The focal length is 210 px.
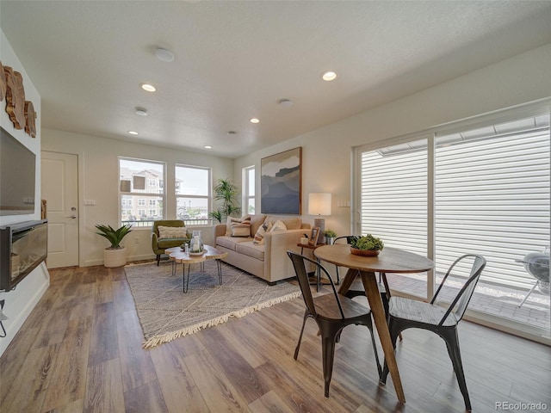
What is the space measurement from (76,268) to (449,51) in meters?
6.01

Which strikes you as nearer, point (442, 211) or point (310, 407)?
point (310, 407)

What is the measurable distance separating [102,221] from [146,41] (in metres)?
3.79

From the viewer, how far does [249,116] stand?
3.14 metres

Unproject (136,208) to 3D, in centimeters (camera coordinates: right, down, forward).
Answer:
(-301, 5, 464)

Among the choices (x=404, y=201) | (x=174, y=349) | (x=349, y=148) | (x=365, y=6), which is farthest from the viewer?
(x=349, y=148)

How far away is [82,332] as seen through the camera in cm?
189

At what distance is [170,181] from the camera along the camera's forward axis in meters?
4.95

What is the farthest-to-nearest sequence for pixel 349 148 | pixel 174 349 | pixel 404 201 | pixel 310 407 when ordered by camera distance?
pixel 349 148, pixel 404 201, pixel 174 349, pixel 310 407

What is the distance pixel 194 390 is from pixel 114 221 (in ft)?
13.7

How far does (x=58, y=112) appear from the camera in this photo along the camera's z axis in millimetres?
3076

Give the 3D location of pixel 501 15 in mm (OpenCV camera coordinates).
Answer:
(1559, -1321, 1479)

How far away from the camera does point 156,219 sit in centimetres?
486

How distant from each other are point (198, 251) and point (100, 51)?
231 cm

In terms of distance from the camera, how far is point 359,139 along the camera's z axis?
304cm

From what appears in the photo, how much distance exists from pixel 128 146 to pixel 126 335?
3.92 m

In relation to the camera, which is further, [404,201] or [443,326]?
[404,201]

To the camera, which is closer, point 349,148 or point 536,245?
point 536,245

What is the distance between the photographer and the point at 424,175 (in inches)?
99.0

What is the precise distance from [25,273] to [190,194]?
3.63 metres

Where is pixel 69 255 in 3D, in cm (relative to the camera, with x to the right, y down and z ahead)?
(-377, 89, 393)

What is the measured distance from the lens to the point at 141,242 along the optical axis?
457 cm

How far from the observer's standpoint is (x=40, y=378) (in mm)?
1392
